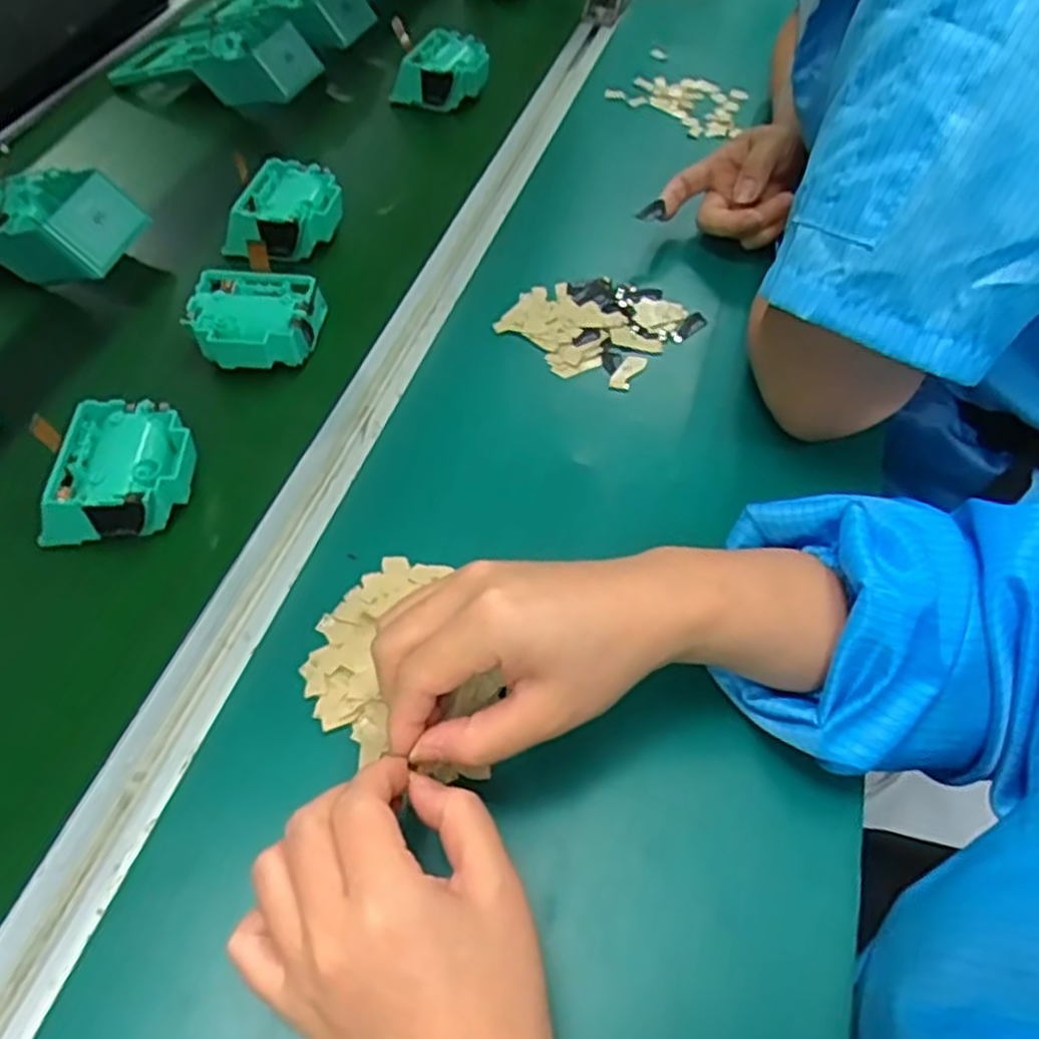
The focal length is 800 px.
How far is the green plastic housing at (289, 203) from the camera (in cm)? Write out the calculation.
Edge pixels: (229, 212), (343, 211)
True size ≈ 8.3 cm
Size in pixels = √((343 - 229)² + (212 - 211)²) = 114 px
Depth = focal length × true size / size in pixels = 800 × 8.3 / 114 = 58.2 cm
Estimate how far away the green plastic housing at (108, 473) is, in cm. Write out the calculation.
Edge pixels: (49, 473), (194, 473)
True size ≈ 8.0 cm
Size in pixels = 194 - 49 = 145 px
Depth = focal length × true size / size in pixels = 800 × 8.0 / 145 = 44.1 cm
